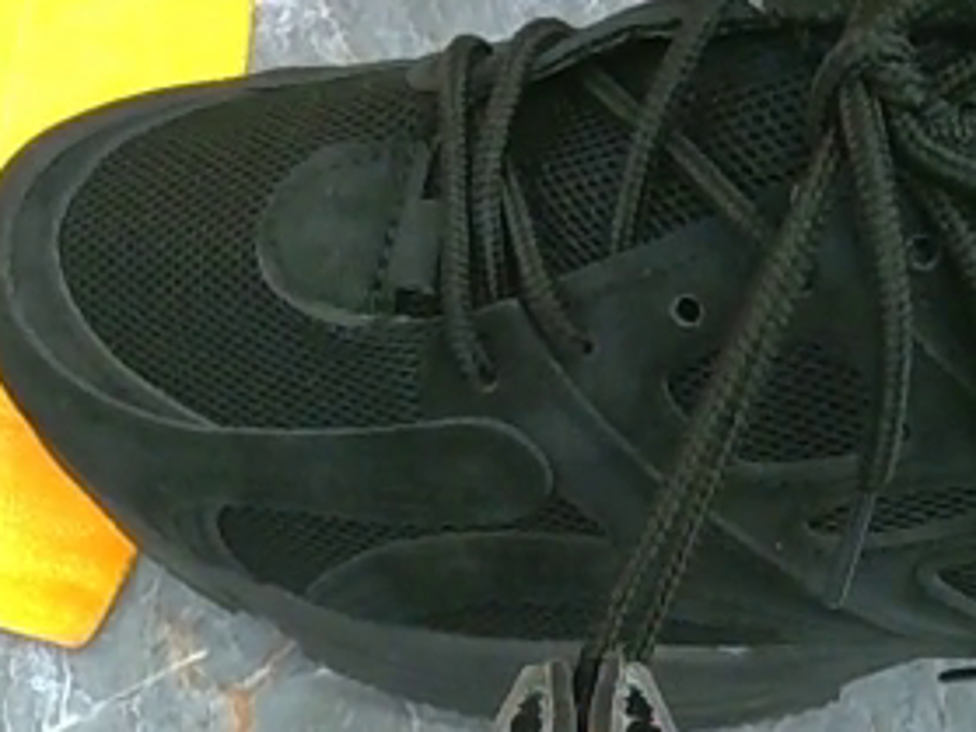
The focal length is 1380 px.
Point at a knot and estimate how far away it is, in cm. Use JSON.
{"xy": [876, 57], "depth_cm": 15.4}
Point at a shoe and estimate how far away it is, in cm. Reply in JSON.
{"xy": [799, 330], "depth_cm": 16.8}
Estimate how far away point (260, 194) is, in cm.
19.7
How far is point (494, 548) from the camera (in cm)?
19.9
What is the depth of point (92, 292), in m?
0.207
